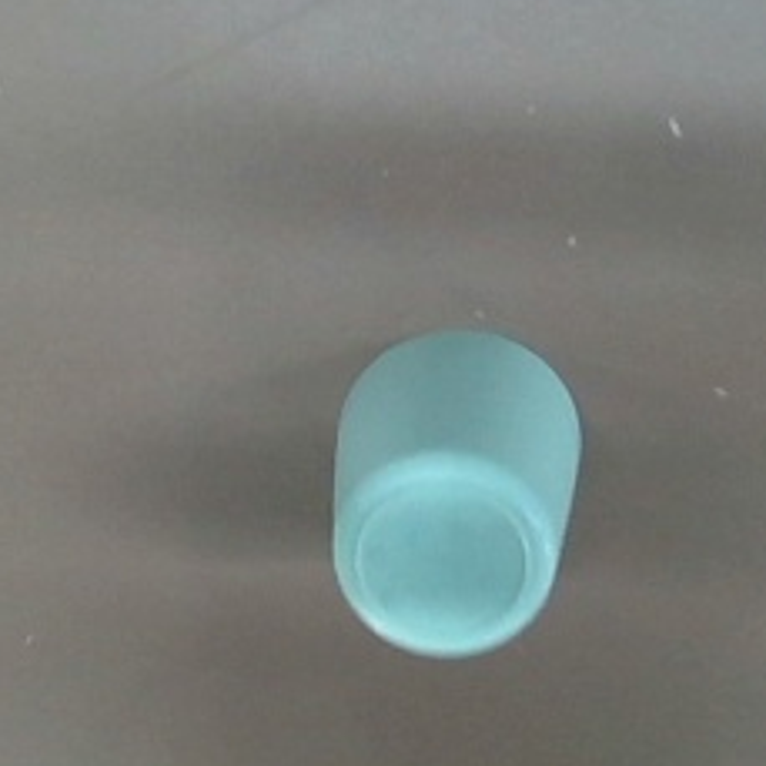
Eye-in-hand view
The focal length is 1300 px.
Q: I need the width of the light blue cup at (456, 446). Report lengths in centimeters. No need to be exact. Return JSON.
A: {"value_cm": 6}
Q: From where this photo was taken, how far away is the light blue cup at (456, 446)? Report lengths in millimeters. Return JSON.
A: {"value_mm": 325}
